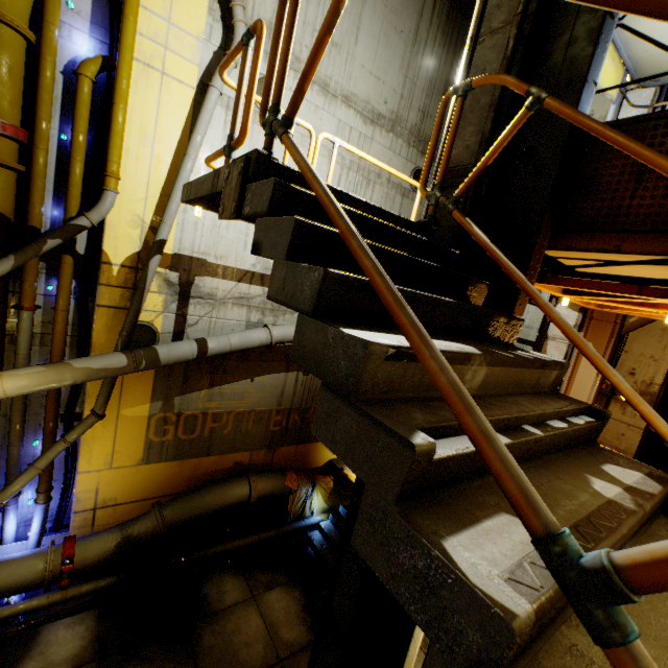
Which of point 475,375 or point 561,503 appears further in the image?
point 475,375

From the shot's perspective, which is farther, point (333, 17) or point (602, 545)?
point (333, 17)

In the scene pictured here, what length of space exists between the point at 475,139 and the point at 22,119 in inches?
316

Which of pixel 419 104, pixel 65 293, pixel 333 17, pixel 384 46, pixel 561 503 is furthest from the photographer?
pixel 419 104

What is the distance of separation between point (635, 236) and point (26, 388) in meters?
8.92

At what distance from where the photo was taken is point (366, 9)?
8.95 meters

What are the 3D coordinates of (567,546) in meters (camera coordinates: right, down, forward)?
(0.57, 0.52, 0.82)

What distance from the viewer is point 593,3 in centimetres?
90

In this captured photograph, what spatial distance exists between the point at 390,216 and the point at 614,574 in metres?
2.88

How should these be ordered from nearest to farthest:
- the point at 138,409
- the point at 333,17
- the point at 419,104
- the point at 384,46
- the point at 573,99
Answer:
the point at 333,17
the point at 573,99
the point at 138,409
the point at 384,46
the point at 419,104

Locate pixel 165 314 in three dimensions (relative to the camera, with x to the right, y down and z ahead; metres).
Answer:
(-4.07, -0.47, 8.05)

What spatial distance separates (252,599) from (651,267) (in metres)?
9.72

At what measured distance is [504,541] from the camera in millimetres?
1052

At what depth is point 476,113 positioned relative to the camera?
3562mm

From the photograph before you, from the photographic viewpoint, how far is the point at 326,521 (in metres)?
10.2

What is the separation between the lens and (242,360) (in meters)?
9.50

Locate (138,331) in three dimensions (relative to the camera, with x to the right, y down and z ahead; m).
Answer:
(-4.55, -0.06, 7.77)

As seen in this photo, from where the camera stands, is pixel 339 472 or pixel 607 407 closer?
pixel 607 407

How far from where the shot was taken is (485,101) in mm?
3486

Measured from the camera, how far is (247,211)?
7.68 ft

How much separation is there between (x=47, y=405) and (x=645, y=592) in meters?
9.55

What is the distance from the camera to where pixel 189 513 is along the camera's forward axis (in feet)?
27.4

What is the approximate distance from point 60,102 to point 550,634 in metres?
9.70
